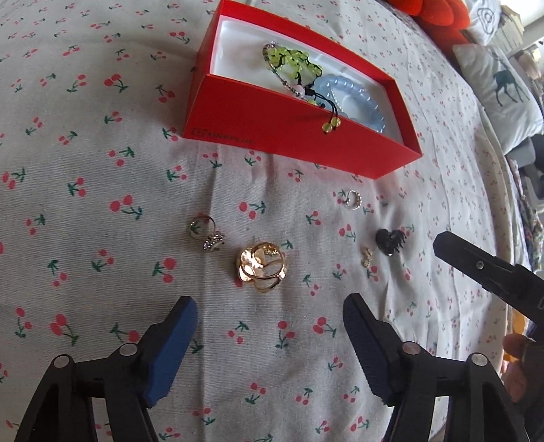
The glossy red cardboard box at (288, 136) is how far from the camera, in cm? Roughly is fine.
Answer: The glossy red cardboard box at (288, 136) sits 15 cm from the camera.
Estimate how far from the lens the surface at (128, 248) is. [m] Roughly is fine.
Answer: Looking through the camera, the surface at (128, 248) is about 0.12 m away.
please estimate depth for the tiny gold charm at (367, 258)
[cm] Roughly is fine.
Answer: From where the picture was taken, the tiny gold charm at (367, 258) is about 19 cm away.
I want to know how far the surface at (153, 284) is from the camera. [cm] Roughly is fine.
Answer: Relative to the camera, the surface at (153, 284) sits at a depth of 12 cm.
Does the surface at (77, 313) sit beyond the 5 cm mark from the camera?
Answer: Yes.
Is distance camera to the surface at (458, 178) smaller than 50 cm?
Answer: Yes.
